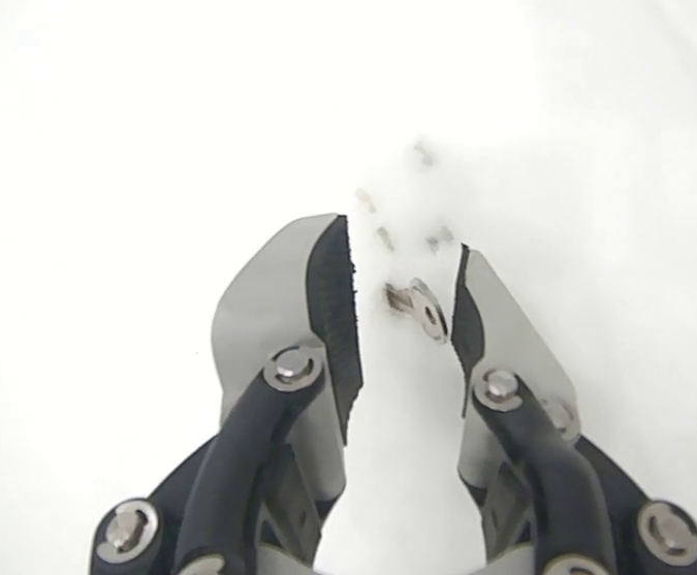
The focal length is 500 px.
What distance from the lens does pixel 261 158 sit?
18.6 cm

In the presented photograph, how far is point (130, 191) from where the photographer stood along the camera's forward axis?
0.215m

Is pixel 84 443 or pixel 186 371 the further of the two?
pixel 84 443

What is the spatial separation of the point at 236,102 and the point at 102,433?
0.152 m

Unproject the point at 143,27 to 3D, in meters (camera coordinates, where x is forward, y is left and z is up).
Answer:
(0.208, 0.085, 0.108)

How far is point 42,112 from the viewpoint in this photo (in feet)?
0.776

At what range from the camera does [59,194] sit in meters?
0.234

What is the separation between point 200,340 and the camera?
0.202 metres

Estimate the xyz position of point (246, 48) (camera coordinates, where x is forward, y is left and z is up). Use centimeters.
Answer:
(18.6, 3.9, 9.0)

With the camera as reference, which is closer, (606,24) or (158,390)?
(606,24)

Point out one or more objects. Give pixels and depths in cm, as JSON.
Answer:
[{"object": "small silver key", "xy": [418, 306], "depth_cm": 16.0}]

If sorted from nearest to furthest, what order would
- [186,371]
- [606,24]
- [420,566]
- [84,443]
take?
[606,24]
[420,566]
[186,371]
[84,443]

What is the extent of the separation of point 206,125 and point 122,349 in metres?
0.101

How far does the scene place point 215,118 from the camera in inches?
7.65

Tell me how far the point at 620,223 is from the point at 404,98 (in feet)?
0.261

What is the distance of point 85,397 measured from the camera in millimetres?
232

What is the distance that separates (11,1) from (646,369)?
12.54 inches

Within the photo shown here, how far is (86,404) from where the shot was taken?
0.232m
